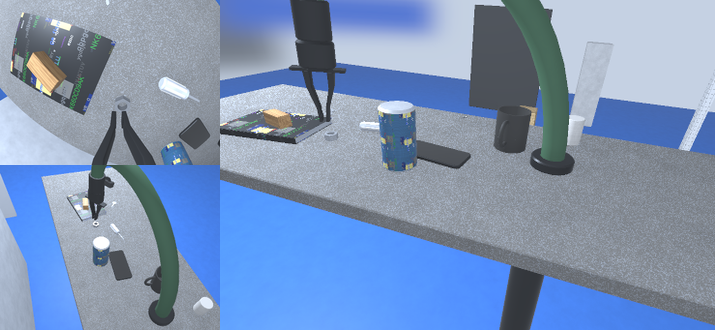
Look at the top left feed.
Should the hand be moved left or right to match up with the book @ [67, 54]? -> Left
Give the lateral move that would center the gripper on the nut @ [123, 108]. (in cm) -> 1.1 cm to the right
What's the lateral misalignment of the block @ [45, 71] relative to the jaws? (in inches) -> 4.1 in to the left
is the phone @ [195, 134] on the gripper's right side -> Yep
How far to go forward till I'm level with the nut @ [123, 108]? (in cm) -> 3.8 cm
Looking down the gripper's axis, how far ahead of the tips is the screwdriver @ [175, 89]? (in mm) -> 18 mm
